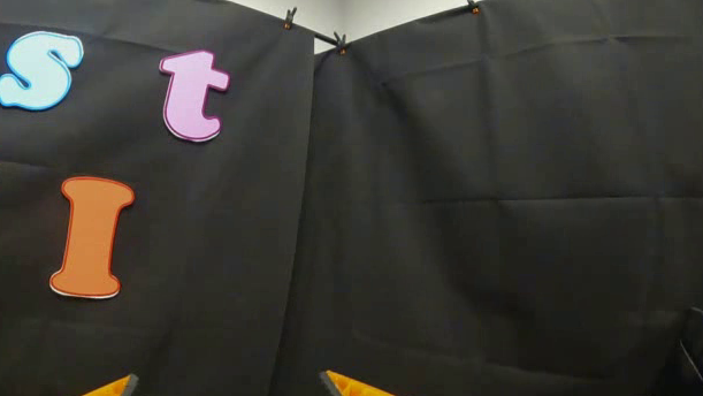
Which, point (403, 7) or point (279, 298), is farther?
point (403, 7)

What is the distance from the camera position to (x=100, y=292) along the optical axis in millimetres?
548

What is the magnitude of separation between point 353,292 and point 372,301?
5.1 cm

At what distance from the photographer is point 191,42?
741 millimetres

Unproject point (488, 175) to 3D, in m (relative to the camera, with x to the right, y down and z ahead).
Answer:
(0.278, -0.051, 0.695)

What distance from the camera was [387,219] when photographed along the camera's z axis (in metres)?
0.80

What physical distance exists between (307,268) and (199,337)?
314 mm

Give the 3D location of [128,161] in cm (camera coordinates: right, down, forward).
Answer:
(-42.4, -8.6, 60.9)

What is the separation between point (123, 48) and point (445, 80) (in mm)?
716

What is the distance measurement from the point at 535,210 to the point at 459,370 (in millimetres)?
358

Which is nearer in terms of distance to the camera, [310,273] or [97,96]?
[97,96]

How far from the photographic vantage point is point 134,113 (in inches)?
24.44

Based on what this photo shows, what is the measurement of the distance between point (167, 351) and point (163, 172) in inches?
17.27

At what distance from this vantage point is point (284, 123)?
2.916 ft

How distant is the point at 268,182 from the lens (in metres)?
0.84

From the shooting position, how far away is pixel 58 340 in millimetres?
479

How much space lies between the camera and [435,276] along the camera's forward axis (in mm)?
712

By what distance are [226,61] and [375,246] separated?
1.975 feet

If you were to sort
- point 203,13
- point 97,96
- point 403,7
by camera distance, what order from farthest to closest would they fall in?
point 403,7 → point 203,13 → point 97,96

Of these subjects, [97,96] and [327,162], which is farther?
[327,162]

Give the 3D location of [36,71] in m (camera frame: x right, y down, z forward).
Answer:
(-0.581, -0.306, 0.479)

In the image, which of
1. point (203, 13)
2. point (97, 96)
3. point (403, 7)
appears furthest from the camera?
point (403, 7)

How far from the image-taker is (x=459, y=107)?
0.76m
